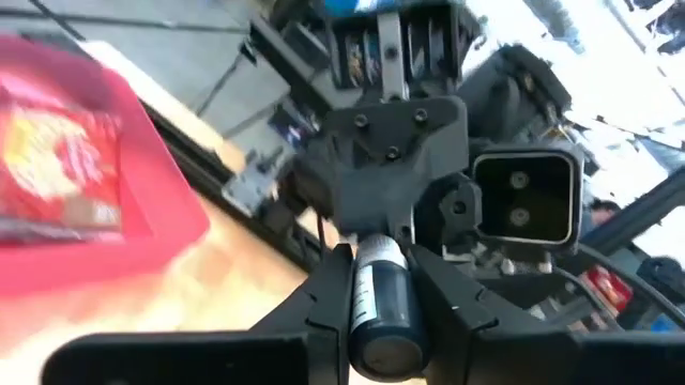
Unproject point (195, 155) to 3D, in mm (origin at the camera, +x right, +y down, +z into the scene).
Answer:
(-215, -58, 495)

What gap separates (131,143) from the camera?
38.6 centimetres

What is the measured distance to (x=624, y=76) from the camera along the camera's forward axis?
337.2 centimetres

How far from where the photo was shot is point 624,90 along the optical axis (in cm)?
342.7

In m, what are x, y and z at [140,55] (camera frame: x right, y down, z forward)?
(-1.396, -0.963, 2.344)

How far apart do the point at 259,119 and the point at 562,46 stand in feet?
10.326

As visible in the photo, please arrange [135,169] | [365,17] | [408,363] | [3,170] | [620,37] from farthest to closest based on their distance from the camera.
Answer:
[620,37] > [135,169] > [3,170] > [365,17] > [408,363]

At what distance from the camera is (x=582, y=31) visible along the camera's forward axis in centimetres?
338.1

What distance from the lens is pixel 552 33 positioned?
11.551 feet

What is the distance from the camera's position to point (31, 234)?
255 mm

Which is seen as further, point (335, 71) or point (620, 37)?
point (620, 37)

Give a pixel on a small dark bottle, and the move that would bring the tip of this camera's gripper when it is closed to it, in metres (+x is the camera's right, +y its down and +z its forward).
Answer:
(382, 299), offset (-0.002, 0.004, -0.033)

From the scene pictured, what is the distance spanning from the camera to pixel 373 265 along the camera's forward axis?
0.288 ft

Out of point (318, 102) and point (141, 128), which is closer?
point (141, 128)

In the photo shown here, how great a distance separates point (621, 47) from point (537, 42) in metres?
0.724

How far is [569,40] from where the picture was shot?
3.471 m

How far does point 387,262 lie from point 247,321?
1.078 feet

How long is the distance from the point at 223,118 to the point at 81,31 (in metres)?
0.936
